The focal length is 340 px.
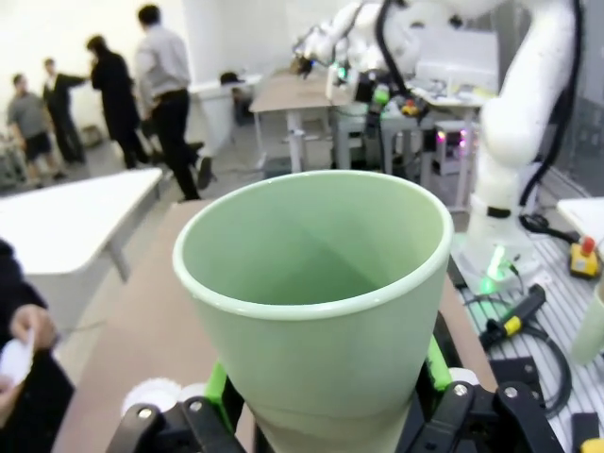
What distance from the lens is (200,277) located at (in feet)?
0.33

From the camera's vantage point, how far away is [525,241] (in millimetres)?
705

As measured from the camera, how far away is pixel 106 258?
6.868 ft

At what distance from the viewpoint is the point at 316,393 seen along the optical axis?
0.265 feet

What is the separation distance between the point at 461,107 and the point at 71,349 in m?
2.68

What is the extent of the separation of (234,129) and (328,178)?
425.7 cm

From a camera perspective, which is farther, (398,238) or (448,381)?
(398,238)

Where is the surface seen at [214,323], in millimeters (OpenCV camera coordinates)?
(-21, 21, 78)

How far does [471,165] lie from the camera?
2.18 meters

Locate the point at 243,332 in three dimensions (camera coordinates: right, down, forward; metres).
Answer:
(-0.013, 0.022, 0.072)

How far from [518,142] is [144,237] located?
2.33 m

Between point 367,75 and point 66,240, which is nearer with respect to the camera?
point 367,75

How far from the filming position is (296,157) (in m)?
2.04

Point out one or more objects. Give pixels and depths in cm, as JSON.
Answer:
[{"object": "cup", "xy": [316, 310], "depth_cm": 6.6}]

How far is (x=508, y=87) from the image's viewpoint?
1.746 feet

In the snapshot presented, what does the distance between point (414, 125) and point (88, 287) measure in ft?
7.33

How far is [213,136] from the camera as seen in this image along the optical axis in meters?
3.23

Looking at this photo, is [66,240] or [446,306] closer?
[446,306]
